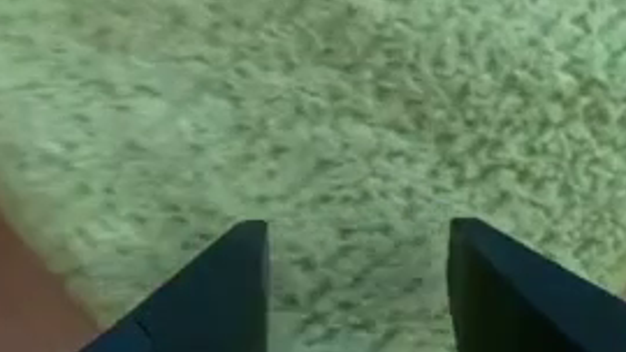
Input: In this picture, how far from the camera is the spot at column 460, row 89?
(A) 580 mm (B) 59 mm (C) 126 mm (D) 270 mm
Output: (C) 126 mm
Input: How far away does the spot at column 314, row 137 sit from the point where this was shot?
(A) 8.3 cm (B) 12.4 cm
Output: (B) 12.4 cm
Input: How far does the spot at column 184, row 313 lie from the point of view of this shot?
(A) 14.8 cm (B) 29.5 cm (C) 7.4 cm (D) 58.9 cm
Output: (C) 7.4 cm
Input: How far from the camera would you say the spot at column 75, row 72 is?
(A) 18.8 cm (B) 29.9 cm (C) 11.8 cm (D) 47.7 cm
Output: (C) 11.8 cm
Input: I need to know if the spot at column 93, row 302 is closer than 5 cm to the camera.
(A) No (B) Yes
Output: (A) No
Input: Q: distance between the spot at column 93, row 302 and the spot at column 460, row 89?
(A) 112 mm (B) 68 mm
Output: (B) 68 mm
